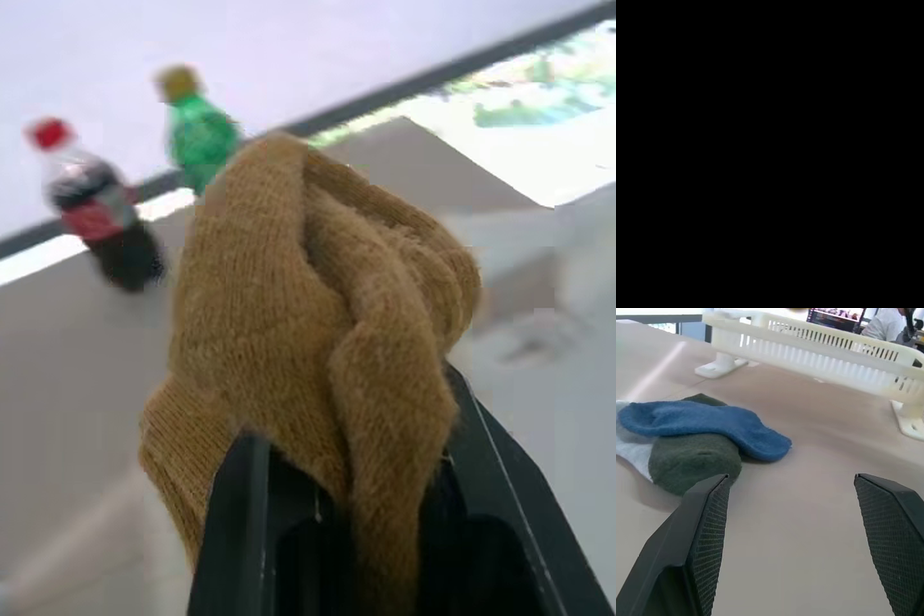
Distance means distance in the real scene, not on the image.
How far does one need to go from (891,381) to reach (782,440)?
17.3 centimetres

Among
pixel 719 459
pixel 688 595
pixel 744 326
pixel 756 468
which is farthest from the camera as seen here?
pixel 744 326

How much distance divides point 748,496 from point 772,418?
170 millimetres

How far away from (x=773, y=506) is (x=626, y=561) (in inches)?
4.33

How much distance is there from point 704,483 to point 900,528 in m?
0.062

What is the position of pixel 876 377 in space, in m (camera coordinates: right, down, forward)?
(0.139, -0.112, 0.346)

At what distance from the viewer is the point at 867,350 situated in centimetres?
52.5

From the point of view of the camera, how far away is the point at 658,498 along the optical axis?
20.3 cm

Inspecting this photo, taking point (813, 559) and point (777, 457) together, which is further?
point (777, 457)

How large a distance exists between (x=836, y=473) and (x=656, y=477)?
175mm

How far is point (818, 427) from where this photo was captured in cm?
36.8

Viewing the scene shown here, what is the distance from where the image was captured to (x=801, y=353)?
0.355 meters

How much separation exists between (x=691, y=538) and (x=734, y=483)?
0.171m

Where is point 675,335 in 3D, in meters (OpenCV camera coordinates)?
(-0.247, -0.331, 0.686)

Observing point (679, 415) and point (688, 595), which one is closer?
point (688, 595)

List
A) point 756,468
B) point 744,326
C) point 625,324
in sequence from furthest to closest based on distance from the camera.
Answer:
1. point 625,324
2. point 744,326
3. point 756,468

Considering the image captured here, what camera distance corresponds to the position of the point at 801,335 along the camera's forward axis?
562 mm

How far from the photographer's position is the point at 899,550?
0.072 meters

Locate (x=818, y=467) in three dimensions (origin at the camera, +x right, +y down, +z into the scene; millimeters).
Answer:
(51, 6, 281)

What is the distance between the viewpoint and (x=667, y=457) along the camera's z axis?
198mm

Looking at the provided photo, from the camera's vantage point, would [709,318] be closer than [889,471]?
No

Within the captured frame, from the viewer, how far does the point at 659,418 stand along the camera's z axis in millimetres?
254

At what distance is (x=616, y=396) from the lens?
1.089ft
